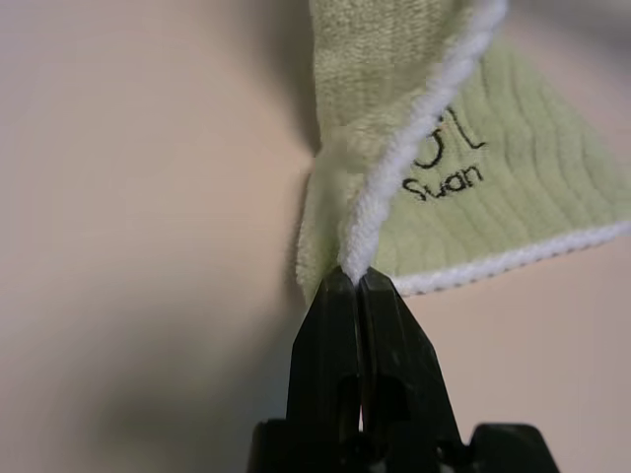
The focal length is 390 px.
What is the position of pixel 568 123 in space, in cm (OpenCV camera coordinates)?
(13.0, -6.1, 19.7)

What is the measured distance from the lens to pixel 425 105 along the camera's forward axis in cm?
11.4

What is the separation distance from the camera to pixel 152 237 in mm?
145

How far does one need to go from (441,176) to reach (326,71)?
0.222 ft

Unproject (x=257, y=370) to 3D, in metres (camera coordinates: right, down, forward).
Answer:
(-0.020, 0.044, 0.135)

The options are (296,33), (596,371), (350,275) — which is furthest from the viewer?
(296,33)

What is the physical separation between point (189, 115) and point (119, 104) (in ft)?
0.120

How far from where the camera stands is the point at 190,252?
146 mm

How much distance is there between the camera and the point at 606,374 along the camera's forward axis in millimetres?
157

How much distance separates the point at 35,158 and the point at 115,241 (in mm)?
62

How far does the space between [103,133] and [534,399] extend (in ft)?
0.690

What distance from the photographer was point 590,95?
0.255m

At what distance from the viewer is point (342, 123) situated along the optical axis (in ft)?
0.467

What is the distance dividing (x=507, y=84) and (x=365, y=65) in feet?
0.338

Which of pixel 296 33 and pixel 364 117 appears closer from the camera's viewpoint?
pixel 364 117

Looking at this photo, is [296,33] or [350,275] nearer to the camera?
[350,275]

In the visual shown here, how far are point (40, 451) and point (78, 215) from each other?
0.079m

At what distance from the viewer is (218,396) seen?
12.8 cm

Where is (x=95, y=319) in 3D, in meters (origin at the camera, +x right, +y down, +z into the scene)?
(-0.073, 0.026, 0.128)

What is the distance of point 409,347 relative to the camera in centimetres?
8.3

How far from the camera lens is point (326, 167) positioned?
0.461 feet

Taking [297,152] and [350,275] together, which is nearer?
[350,275]

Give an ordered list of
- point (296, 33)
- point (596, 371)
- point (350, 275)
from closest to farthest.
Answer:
point (350, 275) → point (596, 371) → point (296, 33)
